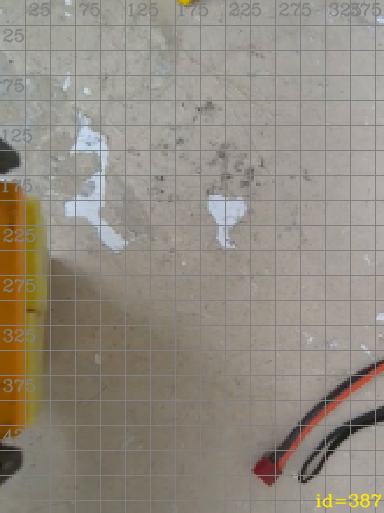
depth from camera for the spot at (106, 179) 23.0 cm
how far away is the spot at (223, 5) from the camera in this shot 26.0 cm
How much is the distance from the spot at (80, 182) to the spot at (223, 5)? 13.0 cm
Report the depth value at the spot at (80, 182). 22.7 cm
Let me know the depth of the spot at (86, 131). 23.1 cm
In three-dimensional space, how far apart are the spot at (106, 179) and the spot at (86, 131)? 2.6 cm
